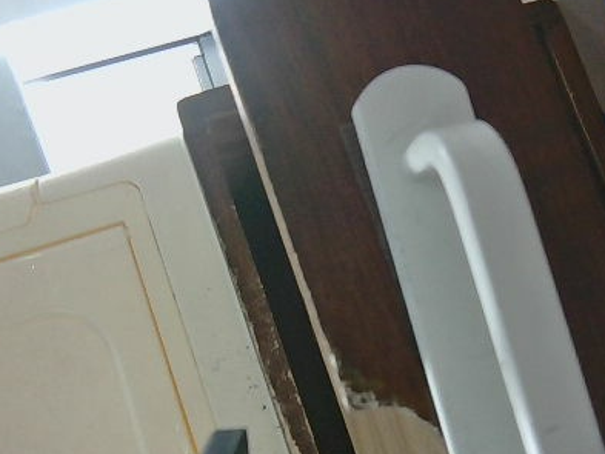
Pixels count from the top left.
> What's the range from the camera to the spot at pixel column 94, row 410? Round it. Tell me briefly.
The spot at pixel column 94, row 410 has a depth from the camera of 0.34 m.
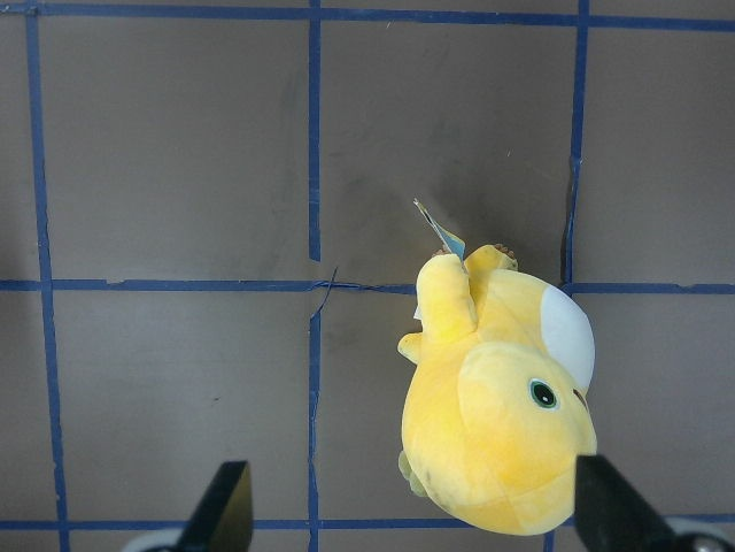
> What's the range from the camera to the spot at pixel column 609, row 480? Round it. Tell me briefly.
The spot at pixel column 609, row 480 has a depth from the camera of 0.13 m.
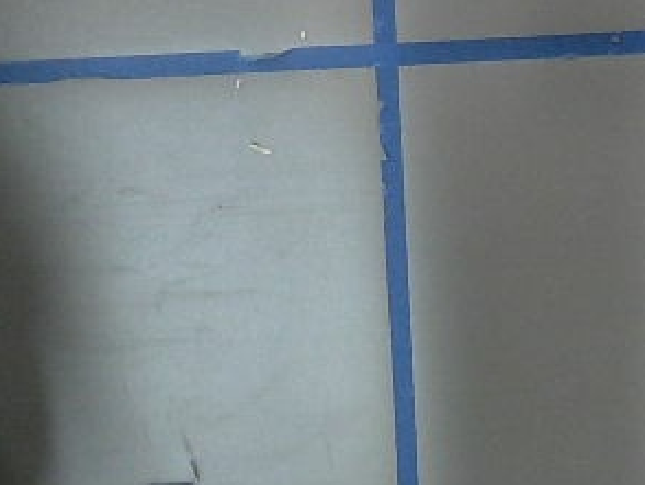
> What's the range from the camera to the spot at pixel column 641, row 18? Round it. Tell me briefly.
The spot at pixel column 641, row 18 has a depth from the camera of 0.43 m.
